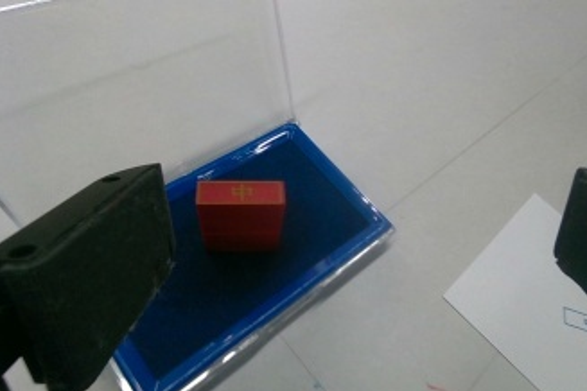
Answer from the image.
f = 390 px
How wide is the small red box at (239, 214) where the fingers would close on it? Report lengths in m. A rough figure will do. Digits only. 0.03
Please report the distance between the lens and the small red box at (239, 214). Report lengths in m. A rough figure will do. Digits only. 0.15
